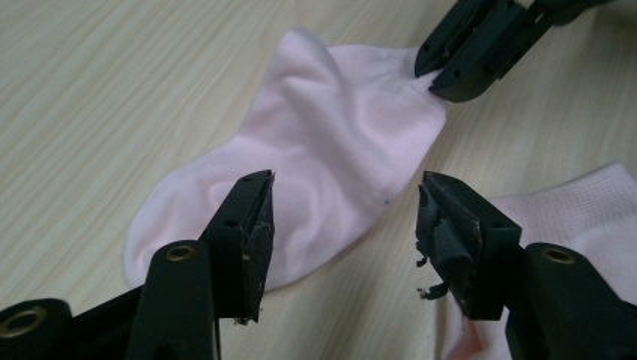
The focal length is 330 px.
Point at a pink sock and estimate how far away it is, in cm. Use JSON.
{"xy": [343, 123], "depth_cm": 11.8}
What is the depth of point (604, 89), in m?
0.171
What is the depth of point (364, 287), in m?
0.133
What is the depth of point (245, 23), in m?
0.199
